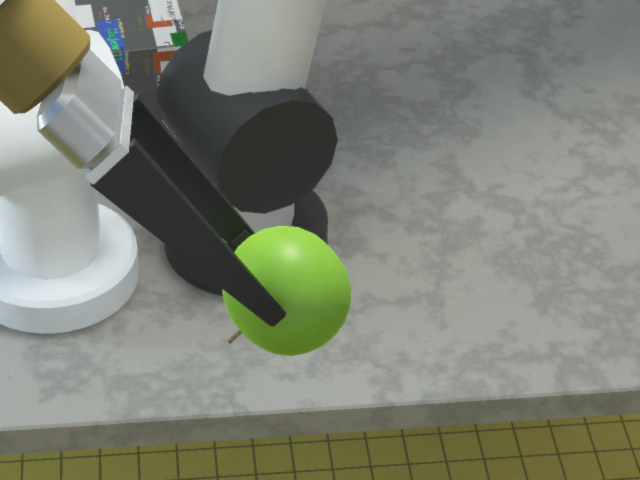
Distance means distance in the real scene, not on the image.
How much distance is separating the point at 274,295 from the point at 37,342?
0.509m

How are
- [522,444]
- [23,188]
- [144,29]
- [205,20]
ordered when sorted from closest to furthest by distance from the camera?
[23,188] < [144,29] < [205,20] < [522,444]

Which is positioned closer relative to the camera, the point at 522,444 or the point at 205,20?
the point at 205,20

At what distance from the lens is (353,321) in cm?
128.1

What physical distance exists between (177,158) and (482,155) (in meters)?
0.664

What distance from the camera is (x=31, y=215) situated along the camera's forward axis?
121.5 cm

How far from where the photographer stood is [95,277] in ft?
4.133

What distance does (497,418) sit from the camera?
1236mm

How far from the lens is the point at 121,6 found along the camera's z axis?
1.475 meters

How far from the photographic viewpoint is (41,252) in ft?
4.061

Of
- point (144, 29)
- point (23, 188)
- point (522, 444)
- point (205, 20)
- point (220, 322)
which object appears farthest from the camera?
point (522, 444)

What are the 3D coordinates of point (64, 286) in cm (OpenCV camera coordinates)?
(-19.9, 3.6, 125.1)

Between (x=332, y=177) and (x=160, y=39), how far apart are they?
0.649ft

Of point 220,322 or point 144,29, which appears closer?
point 220,322

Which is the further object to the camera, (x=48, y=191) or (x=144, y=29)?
(x=144, y=29)

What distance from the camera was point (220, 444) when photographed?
2176 mm

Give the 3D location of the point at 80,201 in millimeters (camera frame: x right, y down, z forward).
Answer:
(-182, -29, 1224)

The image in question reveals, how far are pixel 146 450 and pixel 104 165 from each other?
1471 millimetres

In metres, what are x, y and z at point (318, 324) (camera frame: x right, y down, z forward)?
(-0.001, 0.042, 0.795)

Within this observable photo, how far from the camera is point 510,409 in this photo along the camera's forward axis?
4.039 feet

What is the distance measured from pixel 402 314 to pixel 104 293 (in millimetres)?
238

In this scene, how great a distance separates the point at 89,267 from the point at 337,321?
19.77 inches

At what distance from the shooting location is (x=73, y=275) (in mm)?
1261
